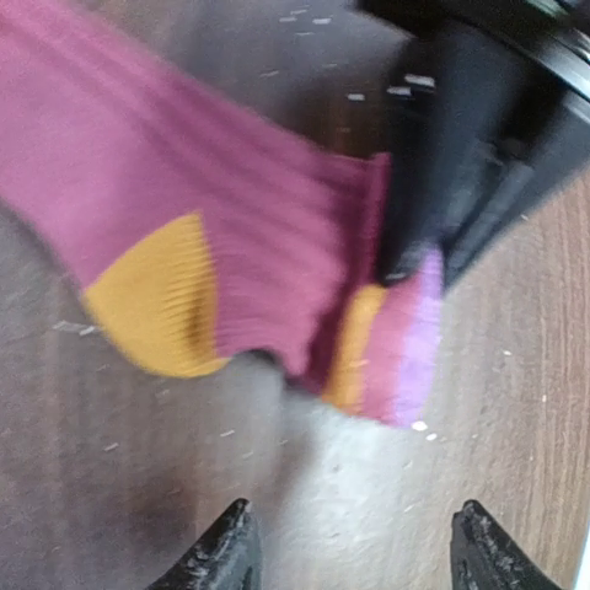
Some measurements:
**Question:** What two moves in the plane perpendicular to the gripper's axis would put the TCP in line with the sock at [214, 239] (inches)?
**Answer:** 1.7 in left, 2.2 in up

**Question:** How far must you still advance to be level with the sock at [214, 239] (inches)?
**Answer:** roughly 2.1 in

